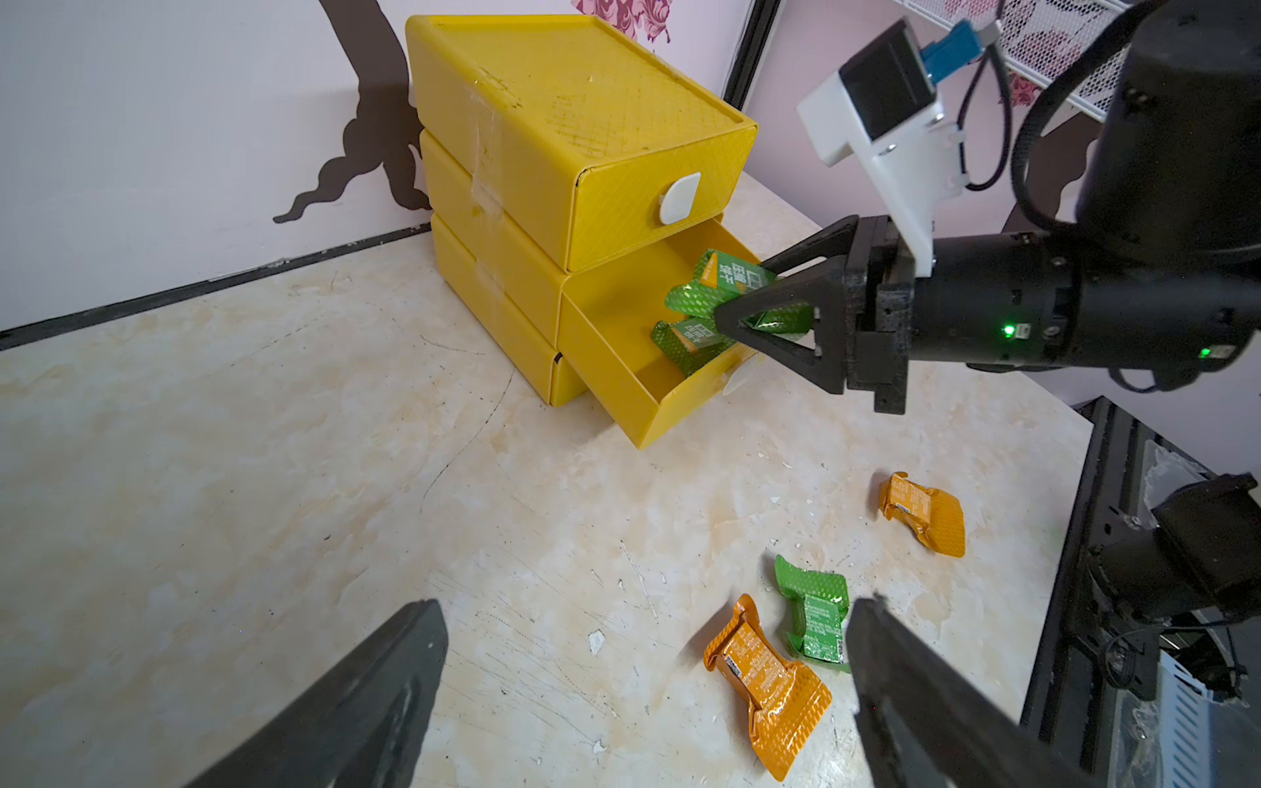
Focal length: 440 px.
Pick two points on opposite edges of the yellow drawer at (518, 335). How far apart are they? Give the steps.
Real span: about 20.8 cm
Edge pixels: (432, 231), (571, 399)
Span in pixels = sqrt((571 - 432)^2 + (399 - 231)^2) = 218 px
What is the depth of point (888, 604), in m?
0.376
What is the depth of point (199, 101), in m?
0.364
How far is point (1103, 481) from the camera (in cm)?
51.3
